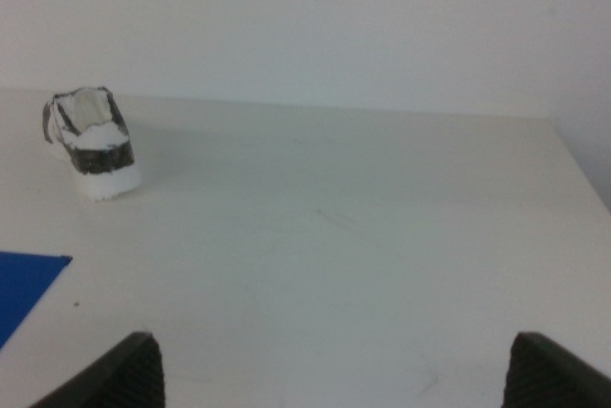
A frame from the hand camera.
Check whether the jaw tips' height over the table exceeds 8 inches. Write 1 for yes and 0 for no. 0.
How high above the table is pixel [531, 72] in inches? 2.1 inches.
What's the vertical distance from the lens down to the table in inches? 9.1 inches.
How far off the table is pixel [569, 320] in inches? 0.0 inches.
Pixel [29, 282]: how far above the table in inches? 0.0 inches.
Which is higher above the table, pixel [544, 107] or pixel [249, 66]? Pixel [249, 66].
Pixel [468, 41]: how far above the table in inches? 3.2 inches.
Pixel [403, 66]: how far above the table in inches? 2.0 inches.
